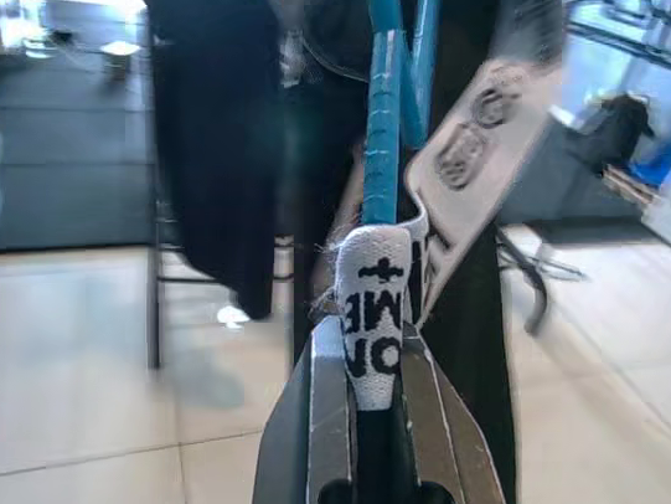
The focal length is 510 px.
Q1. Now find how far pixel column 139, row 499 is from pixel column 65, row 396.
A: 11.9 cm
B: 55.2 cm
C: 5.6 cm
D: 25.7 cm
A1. D

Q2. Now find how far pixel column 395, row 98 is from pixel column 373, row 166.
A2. 1.3 cm.

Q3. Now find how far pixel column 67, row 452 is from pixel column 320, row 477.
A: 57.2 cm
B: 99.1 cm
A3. B

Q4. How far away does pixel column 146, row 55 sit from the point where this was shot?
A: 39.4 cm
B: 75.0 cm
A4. B

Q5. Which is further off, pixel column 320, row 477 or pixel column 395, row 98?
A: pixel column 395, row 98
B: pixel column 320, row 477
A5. A

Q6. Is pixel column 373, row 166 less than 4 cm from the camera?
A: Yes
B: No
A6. B

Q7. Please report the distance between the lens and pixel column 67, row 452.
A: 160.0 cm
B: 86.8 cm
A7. B

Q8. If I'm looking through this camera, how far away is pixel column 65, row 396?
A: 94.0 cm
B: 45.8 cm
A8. A

